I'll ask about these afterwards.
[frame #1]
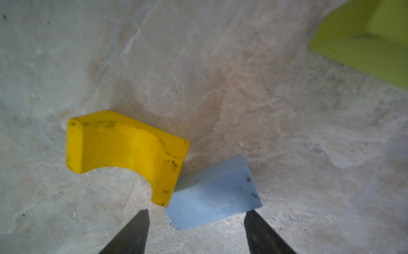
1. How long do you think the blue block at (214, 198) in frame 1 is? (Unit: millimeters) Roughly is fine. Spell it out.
Sixty millimetres
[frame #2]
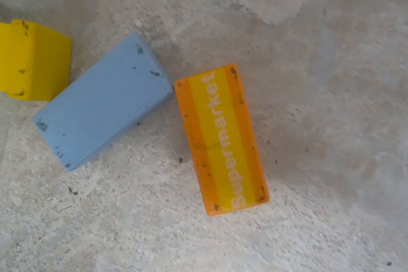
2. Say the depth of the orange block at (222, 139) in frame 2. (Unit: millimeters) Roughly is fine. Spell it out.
One hundred twenty-one millimetres
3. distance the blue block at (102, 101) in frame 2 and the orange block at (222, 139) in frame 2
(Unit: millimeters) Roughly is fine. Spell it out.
Fifty-four millimetres
